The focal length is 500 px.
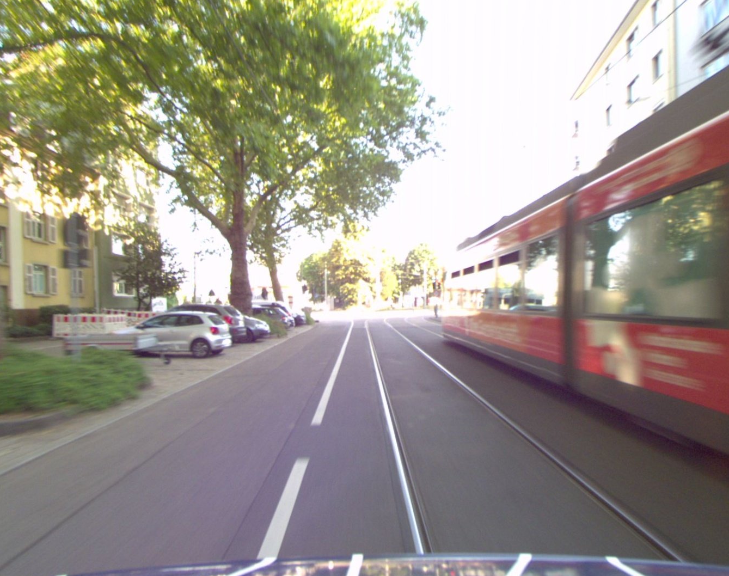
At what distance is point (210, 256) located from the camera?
1434 inches

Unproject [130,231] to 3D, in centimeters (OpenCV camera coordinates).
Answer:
(-1640, -392, 3471)

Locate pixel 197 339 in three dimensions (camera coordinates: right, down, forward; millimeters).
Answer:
(-5150, 1633, 15151)

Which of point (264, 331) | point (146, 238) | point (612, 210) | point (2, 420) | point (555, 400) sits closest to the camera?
point (612, 210)

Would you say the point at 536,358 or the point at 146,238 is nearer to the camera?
the point at 536,358

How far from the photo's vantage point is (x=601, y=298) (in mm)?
5881

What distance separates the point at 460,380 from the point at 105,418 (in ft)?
20.7

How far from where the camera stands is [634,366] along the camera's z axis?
16.6 feet

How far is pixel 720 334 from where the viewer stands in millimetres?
3854

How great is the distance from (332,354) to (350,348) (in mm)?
1577

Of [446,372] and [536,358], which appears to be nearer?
[536,358]

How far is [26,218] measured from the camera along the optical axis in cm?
2582

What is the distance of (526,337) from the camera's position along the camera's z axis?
8.46 m

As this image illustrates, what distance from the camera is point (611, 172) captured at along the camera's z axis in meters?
6.04

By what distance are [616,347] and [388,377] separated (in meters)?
5.36

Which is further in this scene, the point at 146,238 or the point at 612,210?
the point at 146,238

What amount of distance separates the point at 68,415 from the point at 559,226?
753 cm

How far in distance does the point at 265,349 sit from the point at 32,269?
15.8 meters

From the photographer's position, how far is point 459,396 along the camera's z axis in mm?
8113

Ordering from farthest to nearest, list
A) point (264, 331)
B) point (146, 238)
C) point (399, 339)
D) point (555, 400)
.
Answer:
point (146, 238) > point (264, 331) > point (399, 339) > point (555, 400)

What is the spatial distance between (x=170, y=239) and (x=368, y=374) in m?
26.2

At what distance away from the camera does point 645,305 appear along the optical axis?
4976 mm

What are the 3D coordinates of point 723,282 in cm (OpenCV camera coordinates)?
(280, -4, 391)
